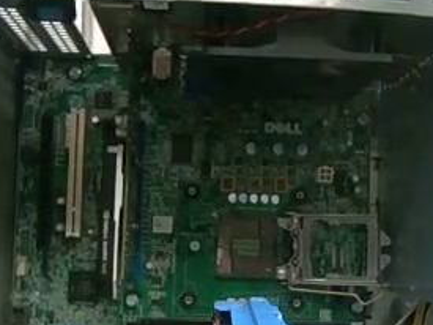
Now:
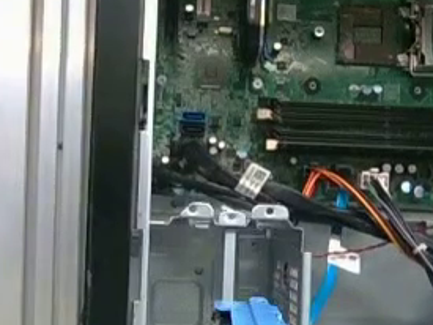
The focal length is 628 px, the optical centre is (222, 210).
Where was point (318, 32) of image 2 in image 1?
[194, 246]
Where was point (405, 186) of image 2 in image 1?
out of view
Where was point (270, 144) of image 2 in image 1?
out of view
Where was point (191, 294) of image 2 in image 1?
out of view
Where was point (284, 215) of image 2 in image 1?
out of view
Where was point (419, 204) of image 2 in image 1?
out of view
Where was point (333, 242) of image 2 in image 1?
out of view
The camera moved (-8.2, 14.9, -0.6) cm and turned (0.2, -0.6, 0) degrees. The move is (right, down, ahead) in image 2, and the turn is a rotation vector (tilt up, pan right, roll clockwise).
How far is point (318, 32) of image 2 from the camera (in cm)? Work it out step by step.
Same point in image 1: (194, 246)
Lens distortion: small
Without the rotation = (194, 246) rotated by (-0.2, 0.6, 0) degrees = (201, 248)
Parallax in y = 248 - 32 = 216 px
Pixels from centre = 248 - 210 = 38 px
Depth = (focal length × move down - pixels from centre × move ahead) / parallax = (628 × 14.9 - 38 × (-0.6)) / 216 = (9357.2 - (-22.8)) / 216 = 9380 / 216 = 43.4 cm
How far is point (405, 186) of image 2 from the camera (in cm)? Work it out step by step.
Same point in image 1: out of view, so can't triangulate
Depth by eye ≈ 42.8 cm
